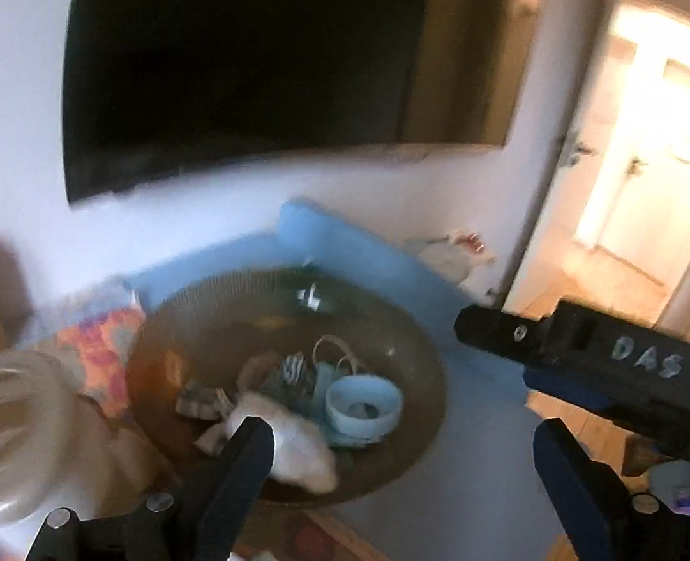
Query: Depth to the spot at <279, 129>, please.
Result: around 45.6 cm
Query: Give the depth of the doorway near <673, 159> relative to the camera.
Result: around 244.1 cm
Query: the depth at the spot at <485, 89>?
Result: around 73.0 cm
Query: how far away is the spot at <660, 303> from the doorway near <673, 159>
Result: around 132.1 cm
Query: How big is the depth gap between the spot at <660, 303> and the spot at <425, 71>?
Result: around 193.4 cm
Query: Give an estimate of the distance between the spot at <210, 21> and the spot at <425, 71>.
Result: around 38.2 cm
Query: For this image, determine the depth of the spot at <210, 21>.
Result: around 31.9 cm
